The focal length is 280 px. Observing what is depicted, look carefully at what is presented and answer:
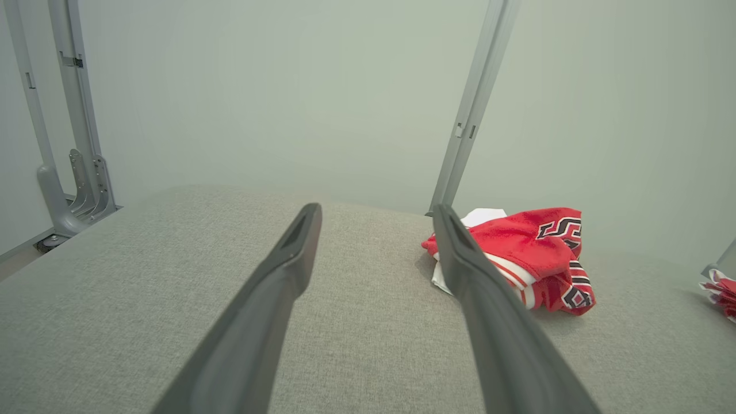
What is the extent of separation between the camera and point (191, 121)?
750 millimetres

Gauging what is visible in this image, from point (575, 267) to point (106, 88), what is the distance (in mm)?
1073

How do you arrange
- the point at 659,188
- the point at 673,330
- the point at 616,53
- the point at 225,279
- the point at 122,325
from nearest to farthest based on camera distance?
1. the point at 122,325
2. the point at 225,279
3. the point at 673,330
4. the point at 616,53
5. the point at 659,188

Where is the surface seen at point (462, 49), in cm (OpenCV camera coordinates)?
(22.7, -35.5, 66.4)

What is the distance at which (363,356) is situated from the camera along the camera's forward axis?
0.241 metres

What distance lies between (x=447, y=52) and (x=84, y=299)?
760 mm

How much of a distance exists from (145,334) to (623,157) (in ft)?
3.492

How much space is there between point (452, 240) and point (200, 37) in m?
0.824

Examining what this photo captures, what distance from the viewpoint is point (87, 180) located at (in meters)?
0.815

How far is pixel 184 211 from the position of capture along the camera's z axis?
400mm

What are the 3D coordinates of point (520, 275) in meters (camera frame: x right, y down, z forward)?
(0.150, 0.076, 0.274)

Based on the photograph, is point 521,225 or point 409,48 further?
point 409,48

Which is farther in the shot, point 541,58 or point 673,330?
point 541,58

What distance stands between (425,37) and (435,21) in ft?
0.128

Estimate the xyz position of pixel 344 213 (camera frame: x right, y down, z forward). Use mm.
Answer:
(-39, 26, 467)

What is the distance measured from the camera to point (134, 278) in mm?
276

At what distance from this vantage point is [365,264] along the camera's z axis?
0.347 m

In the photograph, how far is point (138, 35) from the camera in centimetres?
66.2

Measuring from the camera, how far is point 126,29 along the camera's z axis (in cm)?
65.7

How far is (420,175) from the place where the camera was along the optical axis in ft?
2.616

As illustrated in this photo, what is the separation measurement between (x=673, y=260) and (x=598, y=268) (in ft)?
2.571

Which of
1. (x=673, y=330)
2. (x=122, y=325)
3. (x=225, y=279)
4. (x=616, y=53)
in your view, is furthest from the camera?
(x=616, y=53)

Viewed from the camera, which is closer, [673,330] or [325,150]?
[673,330]
